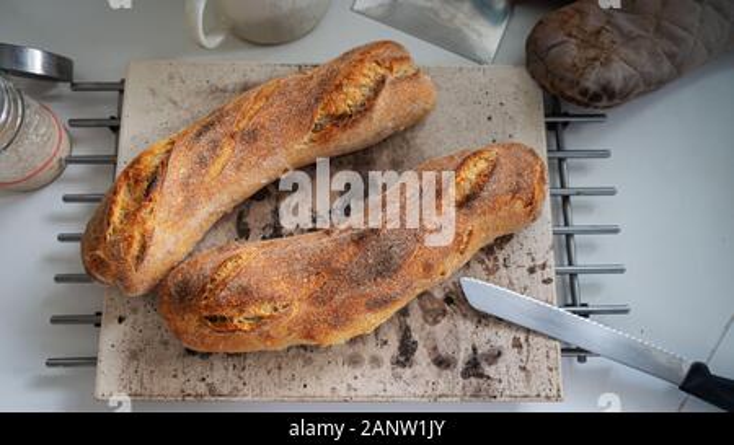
depth of the metal rack bar at pixel (568, 219)
Tell me briefly.

It's 922 mm away.

Please tell me how long the golden brown baguette at pixel (344, 264) is. Tell me briefly.

About 314 mm, I think.

Can you tell whether the golden brown baguette at pixel (344, 264) is broader than 200 mm?

nope

Depth of the golden brown baguette at pixel (344, 264) from the viewer? Tell me briefly.

About 829 mm.

